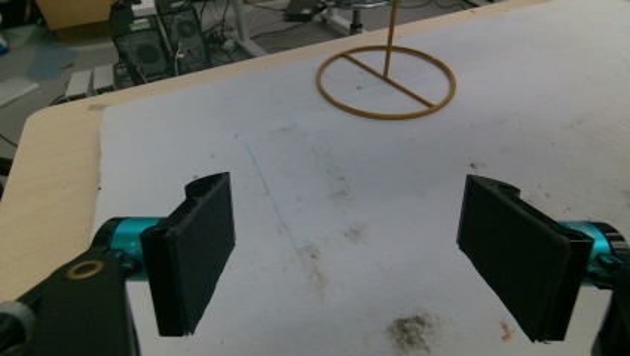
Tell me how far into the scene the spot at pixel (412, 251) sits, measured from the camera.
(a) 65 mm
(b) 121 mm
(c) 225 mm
c
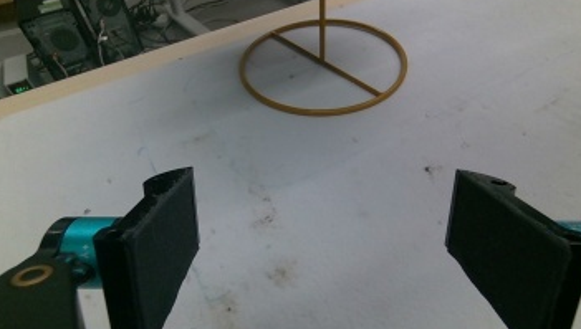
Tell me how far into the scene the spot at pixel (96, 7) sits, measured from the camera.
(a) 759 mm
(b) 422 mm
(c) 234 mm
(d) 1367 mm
d
